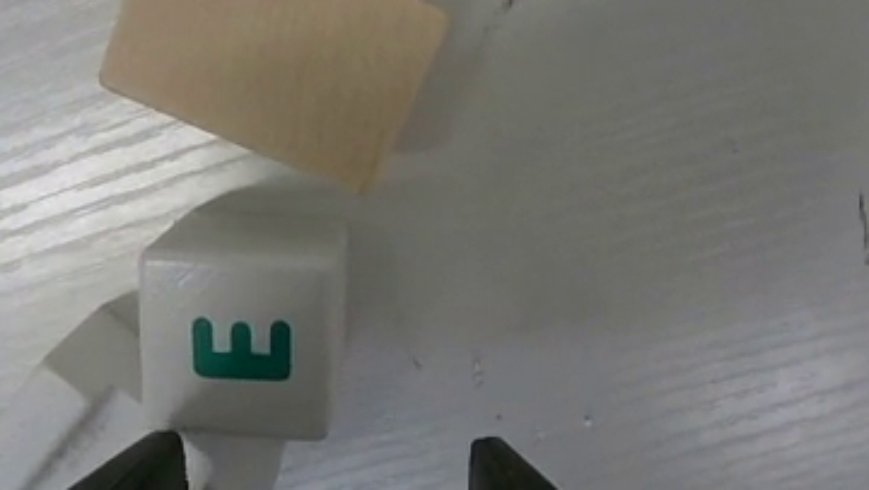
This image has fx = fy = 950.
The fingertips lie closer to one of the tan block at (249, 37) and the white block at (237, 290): the white block.
